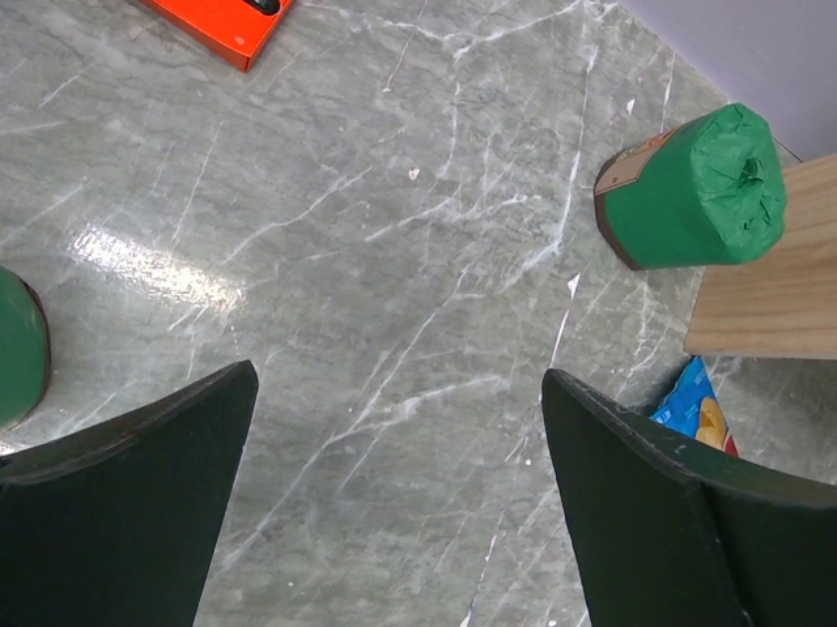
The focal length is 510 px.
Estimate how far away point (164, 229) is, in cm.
33.1
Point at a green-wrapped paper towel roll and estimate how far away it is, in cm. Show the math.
Pixel: (693, 196)
Opposite edges: (665, 133), (721, 264)
Span in the image = sqrt((721 - 665)**2 + (264 - 133)**2) = 142 px
Physical span ~ 11.6 cm
Distance = focal length * physical span / span in the image = 510 * 11.6 / 142 = 41.7 cm
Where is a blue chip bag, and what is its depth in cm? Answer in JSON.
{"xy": [689, 410], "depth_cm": 45.8}
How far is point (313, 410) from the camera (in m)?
0.36
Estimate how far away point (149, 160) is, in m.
0.33
